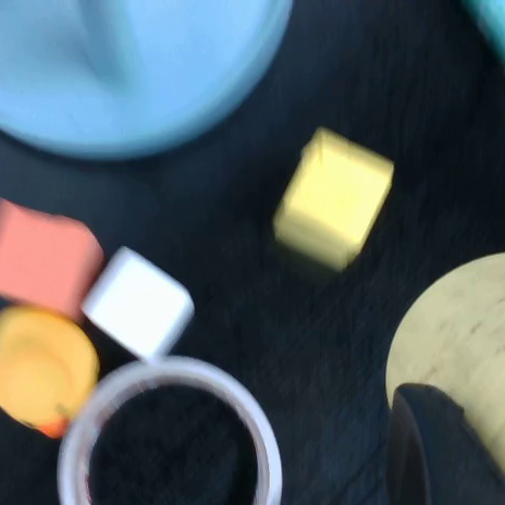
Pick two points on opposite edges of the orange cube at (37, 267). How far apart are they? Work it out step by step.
True size: about 4.0 cm
Endpoints: (27, 301), (53, 216)
Size in the image = sqrt((53 - 27)^2 + (301 - 216)^2) = 89 px
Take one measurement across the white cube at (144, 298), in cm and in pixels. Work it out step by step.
True size: about 3.8 cm
Endpoints: (115, 340), (164, 271)
Size in the image = sqrt((164 - 115)^2 + (340 - 271)^2) = 85 px
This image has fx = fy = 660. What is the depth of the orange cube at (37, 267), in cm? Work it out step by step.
Depth = focal length * true size / size in the image = 660 * 4.0 / 89 = 29.7 cm
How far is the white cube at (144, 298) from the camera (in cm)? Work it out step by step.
Depth = focal length * true size / size in the image = 660 * 3.8 / 85 = 29.5 cm
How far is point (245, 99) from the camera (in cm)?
33.9
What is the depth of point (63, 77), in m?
0.333
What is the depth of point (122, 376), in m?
0.293
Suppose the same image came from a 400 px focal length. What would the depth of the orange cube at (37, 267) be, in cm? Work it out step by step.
Depth = focal length * true size / size in the image = 400 * 4.0 / 89 = 18.0 cm
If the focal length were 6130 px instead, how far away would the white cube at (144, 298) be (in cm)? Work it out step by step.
Depth = focal length * true size / size in the image = 6130 * 3.8 / 85 = 274.0 cm
